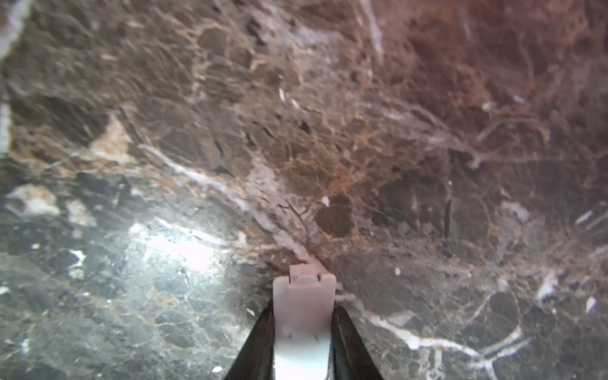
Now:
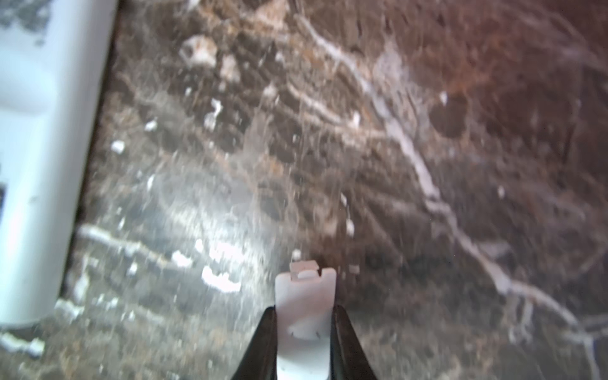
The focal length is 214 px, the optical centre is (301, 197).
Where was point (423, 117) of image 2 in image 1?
[310, 223]
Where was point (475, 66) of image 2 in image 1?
[350, 166]
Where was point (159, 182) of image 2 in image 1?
[37, 345]
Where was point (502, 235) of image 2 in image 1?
[405, 306]
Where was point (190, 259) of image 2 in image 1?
out of view
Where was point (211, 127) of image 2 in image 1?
[80, 278]
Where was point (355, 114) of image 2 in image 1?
[240, 234]
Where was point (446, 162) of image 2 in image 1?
[341, 258]
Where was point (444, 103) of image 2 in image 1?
[327, 206]
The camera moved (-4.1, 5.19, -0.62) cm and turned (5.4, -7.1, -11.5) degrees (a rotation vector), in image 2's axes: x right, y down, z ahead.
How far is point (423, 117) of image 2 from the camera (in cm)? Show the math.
Match in image 1: (310, 223)
Lens distortion: small
With the camera's turn undone = (310, 223) rotated by (-5.4, 7.1, 11.5) degrees = (329, 248)
Parallax in y = 248 - 117 = 131 px
Pixels from centre = 248 - 197 = 51 px
Depth = (focal length * move down - pixels from centre * move ahead) / parallax = (214 * 5.19 - 51 * (-0.62)) / 131 = (1110.66 - (-31.62)) / 131 = 1142.28 / 131 = 8.7 cm
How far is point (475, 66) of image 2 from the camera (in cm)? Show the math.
Match in image 1: (350, 166)
Lens distortion: small, but non-square pixels can throw off triangulation
Depth ~ 8.7 cm
